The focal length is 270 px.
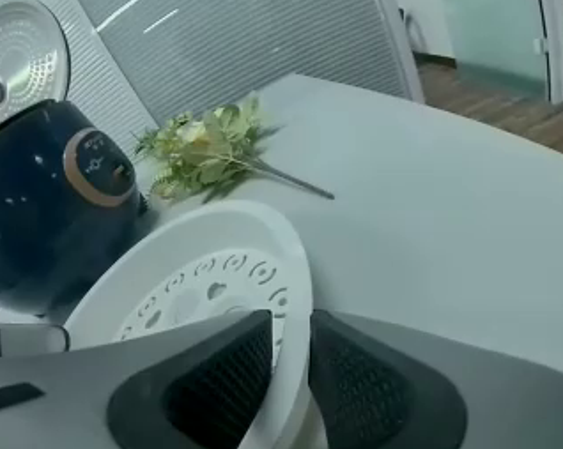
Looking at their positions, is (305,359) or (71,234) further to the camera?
(71,234)

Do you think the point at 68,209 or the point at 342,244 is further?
the point at 68,209

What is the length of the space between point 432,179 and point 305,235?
0.342 ft

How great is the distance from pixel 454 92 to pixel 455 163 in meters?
2.048

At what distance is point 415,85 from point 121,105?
1.309 metres

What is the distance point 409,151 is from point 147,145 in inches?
26.65

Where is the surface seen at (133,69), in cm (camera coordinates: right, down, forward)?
(-61.9, -61.5, 90.2)

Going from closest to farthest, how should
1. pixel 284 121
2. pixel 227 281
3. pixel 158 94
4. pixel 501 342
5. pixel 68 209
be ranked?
pixel 501 342, pixel 227 281, pixel 68 209, pixel 284 121, pixel 158 94

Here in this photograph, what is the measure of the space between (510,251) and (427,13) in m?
2.595

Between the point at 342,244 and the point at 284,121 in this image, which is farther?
the point at 284,121

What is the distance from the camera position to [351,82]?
100.1 cm

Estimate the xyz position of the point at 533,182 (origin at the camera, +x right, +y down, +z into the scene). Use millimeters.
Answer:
(156, -20, 126)

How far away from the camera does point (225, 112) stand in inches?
13.26

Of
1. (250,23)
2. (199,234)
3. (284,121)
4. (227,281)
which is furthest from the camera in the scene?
(250,23)

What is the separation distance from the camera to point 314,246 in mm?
193

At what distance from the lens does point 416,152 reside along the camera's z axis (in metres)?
0.205

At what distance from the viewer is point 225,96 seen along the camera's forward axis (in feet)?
3.306

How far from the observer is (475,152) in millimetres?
169

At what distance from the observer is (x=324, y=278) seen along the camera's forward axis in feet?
0.552

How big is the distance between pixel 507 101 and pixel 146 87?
2.045m

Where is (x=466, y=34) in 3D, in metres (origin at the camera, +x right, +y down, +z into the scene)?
(1.372, -1.347, 1.396)

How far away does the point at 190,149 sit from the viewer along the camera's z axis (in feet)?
1.120

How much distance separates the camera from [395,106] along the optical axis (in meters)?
0.278
